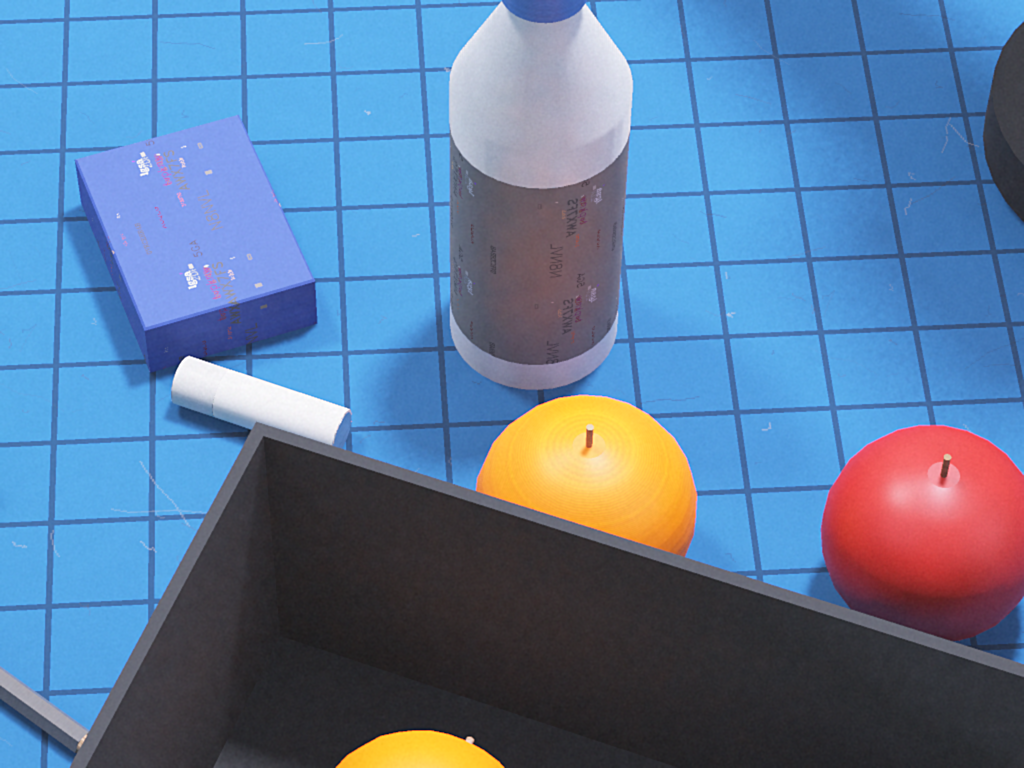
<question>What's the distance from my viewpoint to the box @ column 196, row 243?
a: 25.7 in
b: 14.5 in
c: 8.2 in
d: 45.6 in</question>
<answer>d</answer>
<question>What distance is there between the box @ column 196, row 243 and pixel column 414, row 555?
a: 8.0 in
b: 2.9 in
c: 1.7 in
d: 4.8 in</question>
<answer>a</answer>
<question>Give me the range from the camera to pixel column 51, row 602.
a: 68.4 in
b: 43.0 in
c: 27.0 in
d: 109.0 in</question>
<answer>b</answer>
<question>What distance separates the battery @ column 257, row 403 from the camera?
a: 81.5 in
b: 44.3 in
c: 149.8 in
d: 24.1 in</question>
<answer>b</answer>
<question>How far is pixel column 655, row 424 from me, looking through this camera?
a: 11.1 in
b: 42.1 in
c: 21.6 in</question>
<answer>b</answer>
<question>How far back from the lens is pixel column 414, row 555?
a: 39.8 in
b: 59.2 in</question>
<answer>a</answer>
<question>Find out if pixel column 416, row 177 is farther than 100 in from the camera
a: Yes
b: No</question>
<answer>b</answer>
